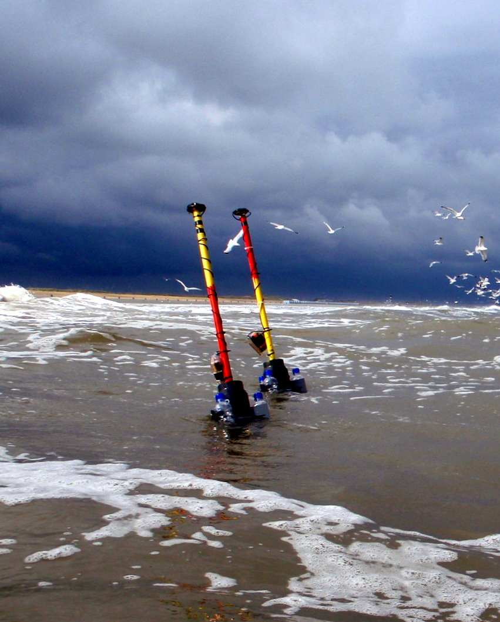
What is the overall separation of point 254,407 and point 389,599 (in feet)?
18.2

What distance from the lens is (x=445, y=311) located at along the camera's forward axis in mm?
50406

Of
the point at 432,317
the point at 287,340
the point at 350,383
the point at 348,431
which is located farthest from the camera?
the point at 432,317

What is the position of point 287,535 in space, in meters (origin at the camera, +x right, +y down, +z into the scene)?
(0.25, 1.50, 4.01)

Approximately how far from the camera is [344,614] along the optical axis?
9.56ft

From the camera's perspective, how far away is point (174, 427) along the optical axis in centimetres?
786

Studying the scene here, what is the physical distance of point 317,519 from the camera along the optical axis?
4.34 meters

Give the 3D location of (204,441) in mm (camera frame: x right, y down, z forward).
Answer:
(-544, 1551, 7113)

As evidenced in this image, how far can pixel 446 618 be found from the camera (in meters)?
2.95

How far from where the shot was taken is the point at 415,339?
834 inches

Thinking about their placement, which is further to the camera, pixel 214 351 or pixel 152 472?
pixel 214 351

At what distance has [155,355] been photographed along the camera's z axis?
49.6ft

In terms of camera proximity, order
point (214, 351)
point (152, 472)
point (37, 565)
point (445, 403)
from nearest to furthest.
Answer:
1. point (37, 565)
2. point (152, 472)
3. point (445, 403)
4. point (214, 351)

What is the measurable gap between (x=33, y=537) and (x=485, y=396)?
870 cm

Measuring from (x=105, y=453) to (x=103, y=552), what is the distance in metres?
2.79

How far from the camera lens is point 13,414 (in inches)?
314

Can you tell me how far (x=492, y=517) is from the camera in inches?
177

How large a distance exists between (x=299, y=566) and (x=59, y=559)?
1.38 metres

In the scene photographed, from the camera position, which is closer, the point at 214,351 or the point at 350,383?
the point at 350,383

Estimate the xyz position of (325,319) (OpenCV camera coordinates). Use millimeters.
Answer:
(4196, 472, 33188)

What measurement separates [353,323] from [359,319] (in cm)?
338

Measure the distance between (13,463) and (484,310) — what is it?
6356cm
